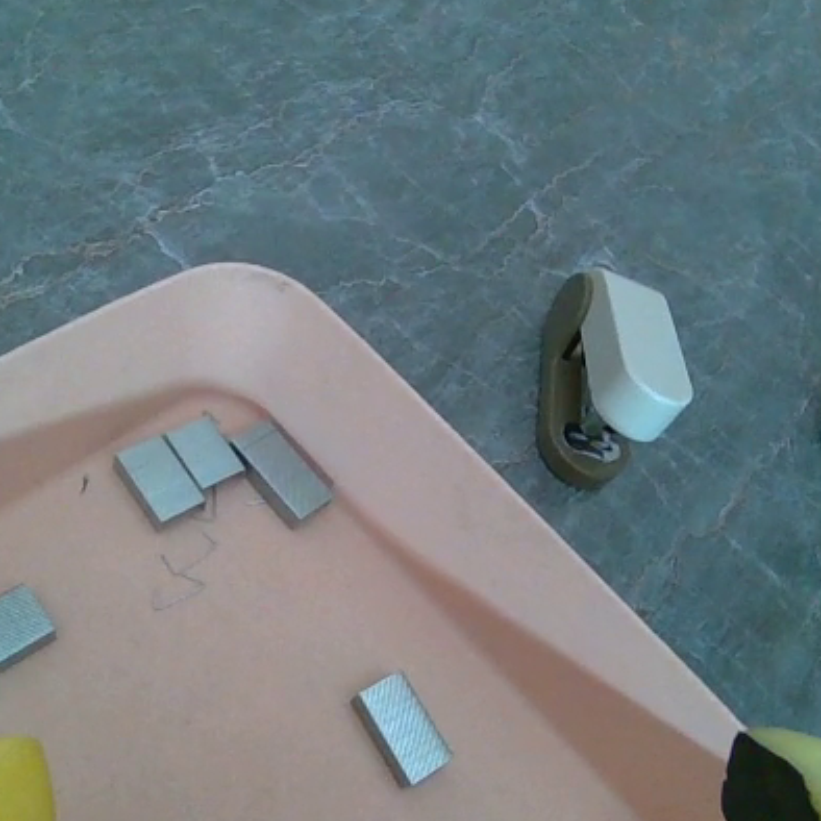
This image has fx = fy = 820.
- What planar nudge makes the fingers point straight at the salmon-pink tray near (240, 305), in mm? A rough figure will do. Reply in plain English.
- To center the salmon-pink tray near (240, 305) on the tool axis, the gripper moves 33 mm to the left and 25 mm up.
- Along the gripper's forward direction, how far do the fingertips have left to the salmon-pink tray near (240, 305), in mm? A rough figure will do. Reply in plain English.
- Ignoring sideways offset, the salmon-pink tray near (240, 305) is ahead of the fingertips along the gripper's pointing direction by 114 mm.
- is the brown underside near (559, 399) left of the jaws
Yes or no?
- no
- How far past the fingertips, in the pointing direction, is the brown underside near (559, 399), in mm? A rough figure will do. Reply in plain English.
- Along the gripper's pointing direction, the brown underside near (559, 399) lies ahead of the fingertips by 160 mm.
